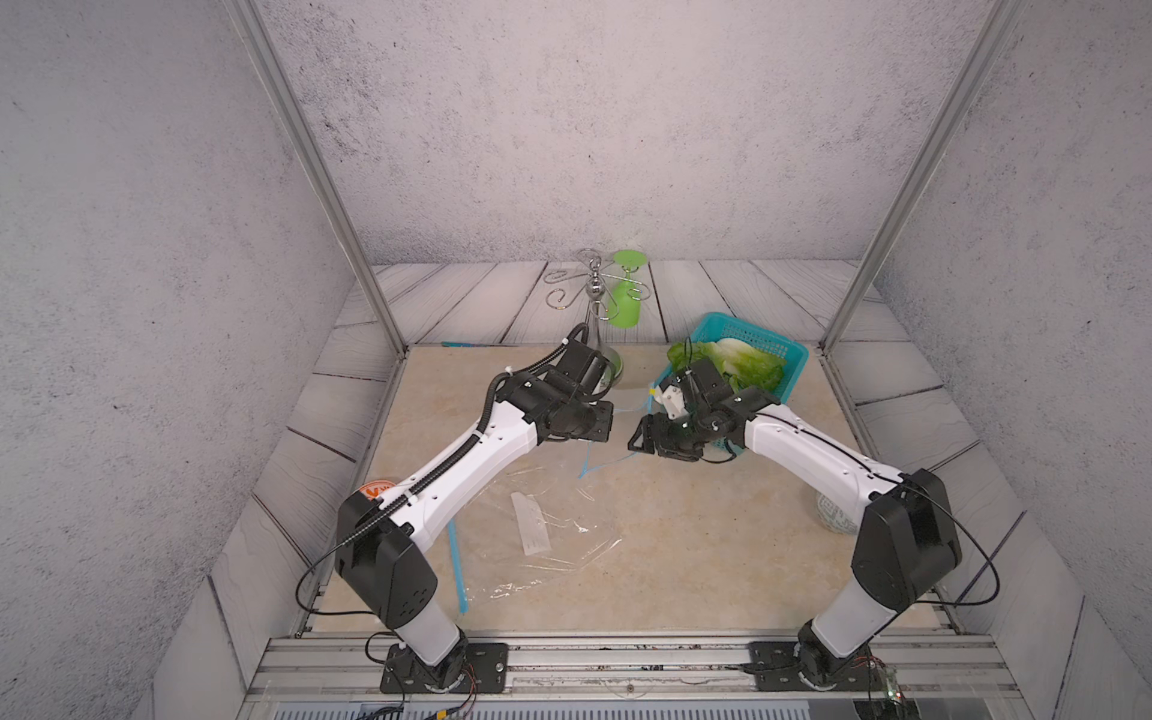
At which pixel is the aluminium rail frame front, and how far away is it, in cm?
(990, 687), 72.6 cm
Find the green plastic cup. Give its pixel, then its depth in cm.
(624, 302), 108.3 cm
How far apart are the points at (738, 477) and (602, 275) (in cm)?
52.1
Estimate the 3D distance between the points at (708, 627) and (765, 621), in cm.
10.0
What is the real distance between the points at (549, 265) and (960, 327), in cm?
84.1
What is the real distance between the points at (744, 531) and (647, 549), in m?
0.200
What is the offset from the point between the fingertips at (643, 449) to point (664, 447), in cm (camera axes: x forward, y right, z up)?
-10.6, 2.2, 2.0
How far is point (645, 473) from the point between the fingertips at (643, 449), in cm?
14.9
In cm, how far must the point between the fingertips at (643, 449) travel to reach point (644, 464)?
16.1
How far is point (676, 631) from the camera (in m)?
0.799
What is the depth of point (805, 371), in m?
1.056
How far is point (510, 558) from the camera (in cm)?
86.8
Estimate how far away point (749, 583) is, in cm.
84.2
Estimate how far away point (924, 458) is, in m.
0.929
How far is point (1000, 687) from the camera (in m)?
0.730
